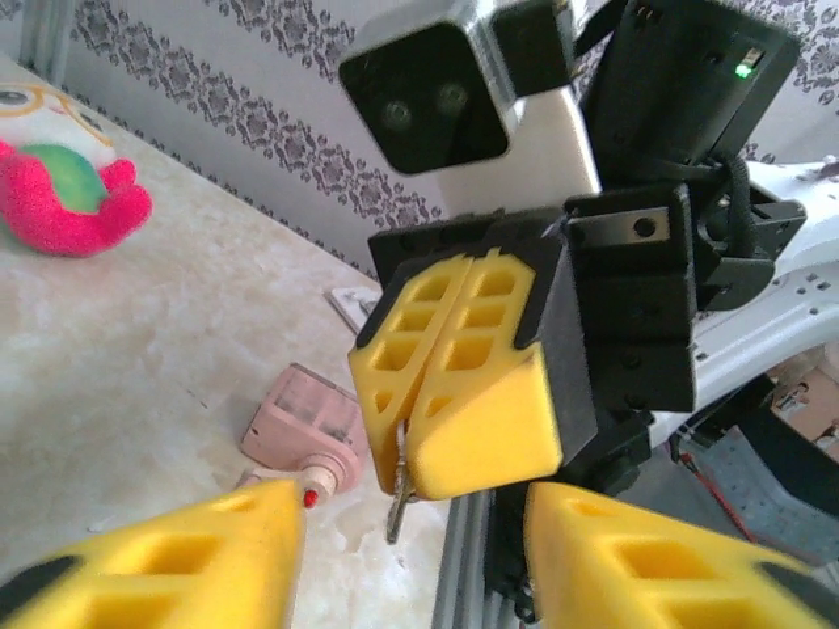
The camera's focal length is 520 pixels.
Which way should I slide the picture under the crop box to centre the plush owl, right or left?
right
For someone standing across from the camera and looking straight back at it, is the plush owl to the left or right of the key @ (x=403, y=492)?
right
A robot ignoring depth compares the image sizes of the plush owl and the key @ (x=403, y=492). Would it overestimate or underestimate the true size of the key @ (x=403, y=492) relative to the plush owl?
overestimate
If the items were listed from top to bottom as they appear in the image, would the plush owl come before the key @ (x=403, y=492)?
yes
